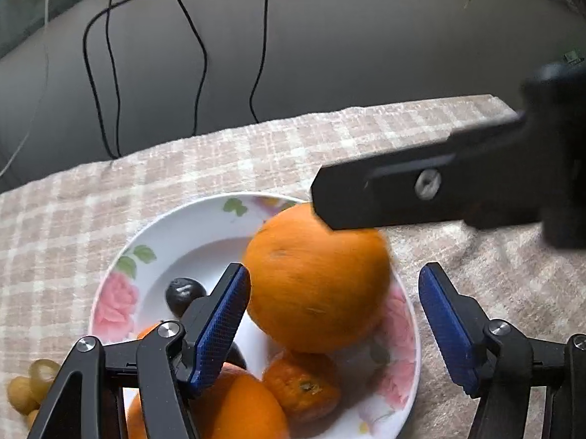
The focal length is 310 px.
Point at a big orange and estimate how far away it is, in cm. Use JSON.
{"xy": [318, 283], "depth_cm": 11.2}
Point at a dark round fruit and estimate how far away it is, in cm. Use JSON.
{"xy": [185, 289], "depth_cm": 14.9}
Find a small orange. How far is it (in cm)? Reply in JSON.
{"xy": [304, 381], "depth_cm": 11.5}
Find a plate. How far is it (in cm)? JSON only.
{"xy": [196, 240], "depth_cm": 17.3}
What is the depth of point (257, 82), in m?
0.363
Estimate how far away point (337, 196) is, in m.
0.077
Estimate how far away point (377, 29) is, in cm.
39.4
